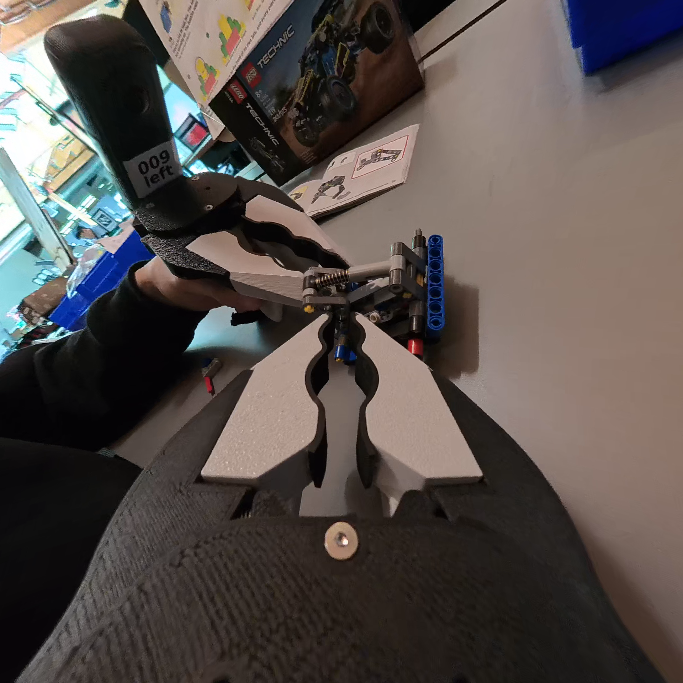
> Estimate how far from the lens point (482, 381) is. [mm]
130
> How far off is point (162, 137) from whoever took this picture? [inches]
7.2
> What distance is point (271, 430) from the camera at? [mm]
74
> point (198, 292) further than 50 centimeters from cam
No.
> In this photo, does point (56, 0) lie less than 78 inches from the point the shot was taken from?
No.
